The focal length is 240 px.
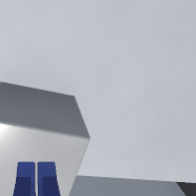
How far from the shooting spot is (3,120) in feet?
0.325

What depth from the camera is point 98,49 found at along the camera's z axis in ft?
0.467

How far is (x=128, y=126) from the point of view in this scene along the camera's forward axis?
0.171 metres

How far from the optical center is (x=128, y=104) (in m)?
0.163

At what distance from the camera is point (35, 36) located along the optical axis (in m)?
0.130

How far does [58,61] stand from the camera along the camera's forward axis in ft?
0.457
